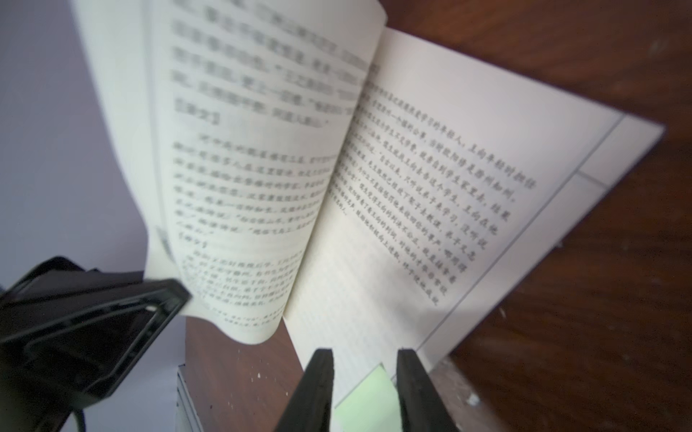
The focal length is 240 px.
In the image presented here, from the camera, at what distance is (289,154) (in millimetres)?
95

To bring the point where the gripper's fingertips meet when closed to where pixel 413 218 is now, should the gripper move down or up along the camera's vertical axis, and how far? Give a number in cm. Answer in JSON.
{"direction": "up", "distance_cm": 5.0}

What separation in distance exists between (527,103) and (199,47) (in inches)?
4.11

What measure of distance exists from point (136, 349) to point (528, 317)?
0.22 m

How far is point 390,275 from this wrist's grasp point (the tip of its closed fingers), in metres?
0.04

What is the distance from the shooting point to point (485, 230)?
0.292 feet

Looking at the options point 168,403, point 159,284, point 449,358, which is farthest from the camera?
point 168,403

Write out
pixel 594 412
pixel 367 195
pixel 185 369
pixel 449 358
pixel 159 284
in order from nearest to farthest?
pixel 594 412 → pixel 449 358 → pixel 367 195 → pixel 159 284 → pixel 185 369

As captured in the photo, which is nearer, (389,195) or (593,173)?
(593,173)

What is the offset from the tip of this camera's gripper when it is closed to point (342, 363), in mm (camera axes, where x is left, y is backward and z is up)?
(6, -45, -29)

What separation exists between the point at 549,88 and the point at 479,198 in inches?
1.50

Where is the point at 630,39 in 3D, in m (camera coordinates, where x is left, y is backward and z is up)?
(-0.077, -0.067, 0.046)

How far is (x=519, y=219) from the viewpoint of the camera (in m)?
0.08

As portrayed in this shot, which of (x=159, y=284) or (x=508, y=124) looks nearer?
(x=508, y=124)

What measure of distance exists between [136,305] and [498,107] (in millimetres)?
215

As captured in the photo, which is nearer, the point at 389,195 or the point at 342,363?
the point at 389,195

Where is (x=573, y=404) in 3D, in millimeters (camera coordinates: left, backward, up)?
(-67, -73, -53)

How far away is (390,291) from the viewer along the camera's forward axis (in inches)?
4.61

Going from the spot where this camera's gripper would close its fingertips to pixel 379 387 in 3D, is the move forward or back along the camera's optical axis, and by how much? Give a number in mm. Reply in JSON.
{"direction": "forward", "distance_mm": 27}

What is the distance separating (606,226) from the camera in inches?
2.72

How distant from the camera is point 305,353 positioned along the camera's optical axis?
0.549 feet

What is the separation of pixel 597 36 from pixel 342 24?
0.251 ft

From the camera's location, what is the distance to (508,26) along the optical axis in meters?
0.09

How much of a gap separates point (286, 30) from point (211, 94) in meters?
0.03

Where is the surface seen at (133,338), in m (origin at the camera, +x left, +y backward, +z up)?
(0.142, -0.158, -0.074)

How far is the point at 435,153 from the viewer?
0.327 ft

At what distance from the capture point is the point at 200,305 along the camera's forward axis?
16.0 centimetres
